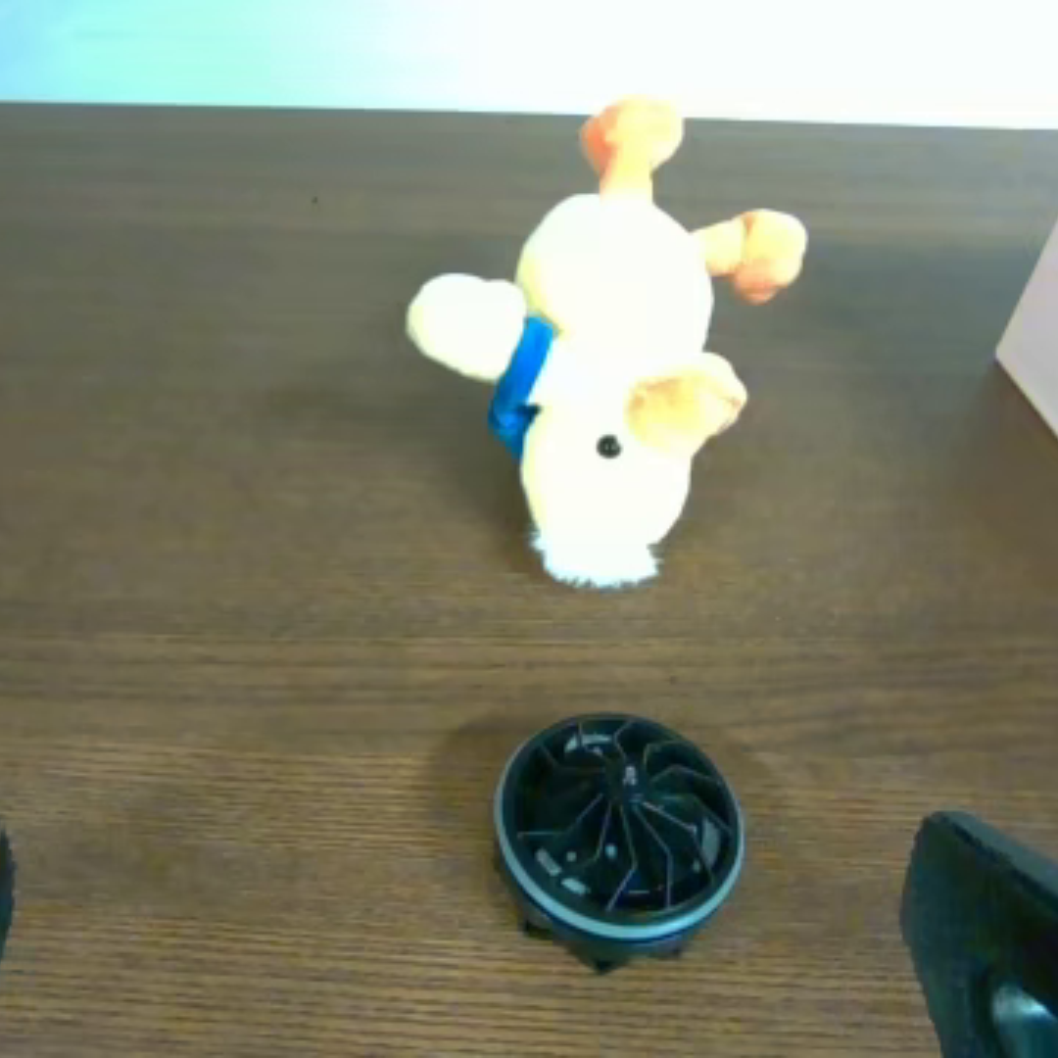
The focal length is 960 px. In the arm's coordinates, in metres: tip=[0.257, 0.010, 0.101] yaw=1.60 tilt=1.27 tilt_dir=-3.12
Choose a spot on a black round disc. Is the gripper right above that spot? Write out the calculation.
Black round disc: pixel (615, 833)
Going straight down, the gripper lands: below the picture
Gap right in the picture ≈ 0.034 m
Gap up in the picture ≈ 0.054 m
Picture right, in the arm's axes = (cos(yaw), sin(yaw)) = (cos(1.60), sin(1.60)) = (-0.029, 1.000)
Picture up, in the arm's axes = (-sin(yaw), cos(yaw)) = (-1.000, -0.029)
Move = gap right × picture right + gap up × picture up = 0.034 × (-0.029, 1.000) + 0.054 × (-1.000, -0.029) = (-0.055, 0.032) m
Goal = tip + move = (0.257, 0.010) + (-0.055, 0.032) = (0.202, 0.042) m
Length of the move = √((-0.055)² + 0.032²) = 0.064 m
Lined up (within 0.02 m)? 0.064 ≥ 0.02, so no
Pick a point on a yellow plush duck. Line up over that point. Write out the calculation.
Yellow plush duck: pixel (606, 371)
Going straight down, the gripper lands: below the picture
Gap right in the picture ≈ 0.042 m
Gap up in the picture ≈ 0.182 m
Picture right, in the arm's axes = (cos(yaw), sin(yaw)) = (cos(1.60), sin(1.60)) = (-0.029, 1.000)
Picture up, in the arm's axes = (-sin(yaw), cos(yaw)) = (-1.000, -0.029)
Move = gap right × picture right + gap up × picture up = 0.042 × (-0.029, 1.000) + 0.182 × (-1.000, -0.029) = (-0.183, 0.037) m
Goal = tip + move = (0.257, 0.010) + (-0.183, 0.037) = (0.074, 0.047) m
Length of the move = √((-0.183)² + 0.037²) = 0.187 m
Lined up before the move (within 0.02 m)? 0.187 ≥ 0.02, so no
